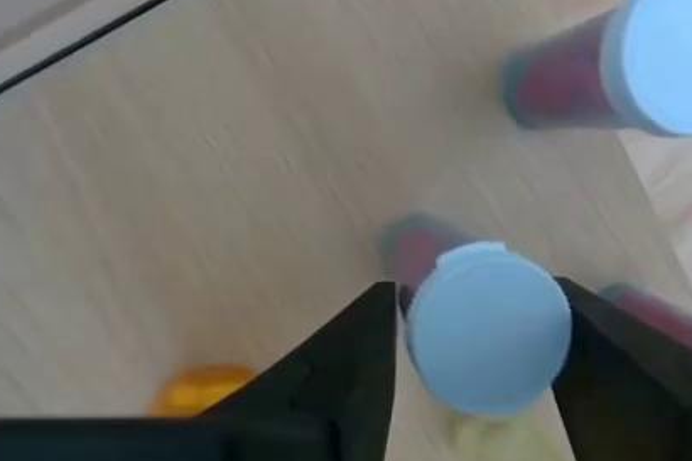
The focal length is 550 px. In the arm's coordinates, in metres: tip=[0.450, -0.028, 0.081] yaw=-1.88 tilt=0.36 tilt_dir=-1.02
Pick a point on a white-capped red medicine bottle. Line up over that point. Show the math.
White-capped red medicine bottle: at (485, 323)
Spot straight below the gripper: (468, 303)
Offset right in the picture ≈ -0.007 m, after correcting for the viewing angle (in raw pixels, the point is right of the landing spot)
Offset up in the picture ≈ 0.004 m
Picture right, in the arm's axes = (cos(yaw), sin(yaw)) = (cos(-1.88), sin(-1.88)) = (-0.304, -0.953)
Picture up, in the arm's axes = (-sin(yaw), cos(yaw)) = (0.953, -0.304)
Move = offset right × picture right + offset up × picture up = -0.007 × (-0.304, -0.953) + 0.004 × (0.953, -0.304) = (0.006, 0.005) m
Goal = tip + move = (0.450, -0.028) + (0.006, 0.005) = (0.456, -0.023) m
Distance to move = √(0.006² + 0.005²) = 0.008 m
Lined up before moving (within 0.02 m)? 0.008 < 0.02, so yes
